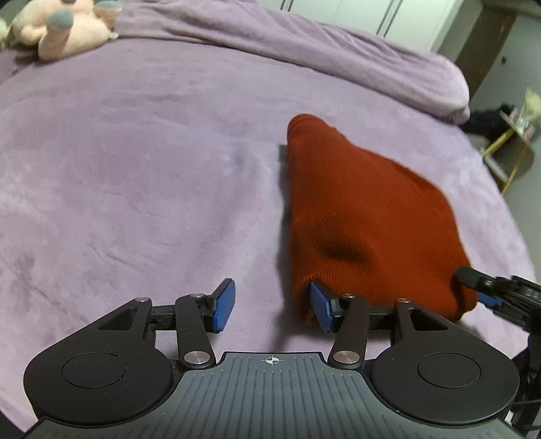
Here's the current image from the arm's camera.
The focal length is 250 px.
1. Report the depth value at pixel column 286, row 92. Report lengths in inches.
18.7 in or so.
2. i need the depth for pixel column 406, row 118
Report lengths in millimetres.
Looks like 594 mm.
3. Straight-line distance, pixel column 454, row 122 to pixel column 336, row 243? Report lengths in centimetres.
Close to 103.1 cm.
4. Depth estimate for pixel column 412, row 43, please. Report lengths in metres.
Depth: 1.442 m.
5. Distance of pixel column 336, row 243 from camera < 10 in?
Yes.
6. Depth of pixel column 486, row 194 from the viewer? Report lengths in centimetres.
Roughly 47.2 cm.
